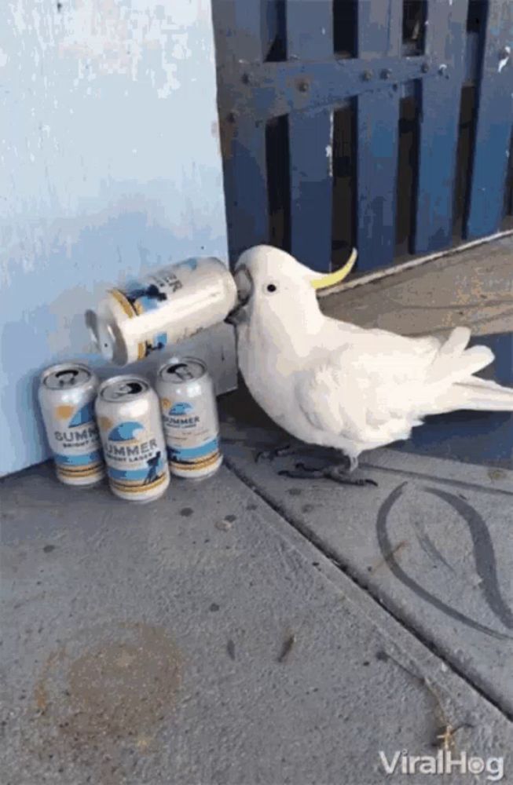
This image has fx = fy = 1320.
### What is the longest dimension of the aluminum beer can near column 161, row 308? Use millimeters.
120 mm

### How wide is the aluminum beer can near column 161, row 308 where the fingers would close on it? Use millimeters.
54 mm

